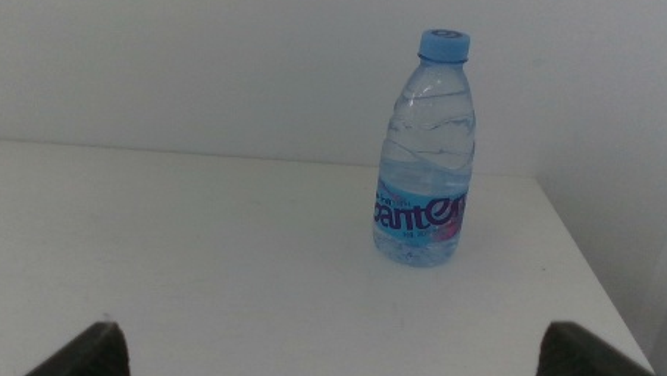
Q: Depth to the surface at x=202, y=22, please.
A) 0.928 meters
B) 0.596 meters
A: B
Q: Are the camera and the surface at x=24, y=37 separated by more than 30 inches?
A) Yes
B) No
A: B
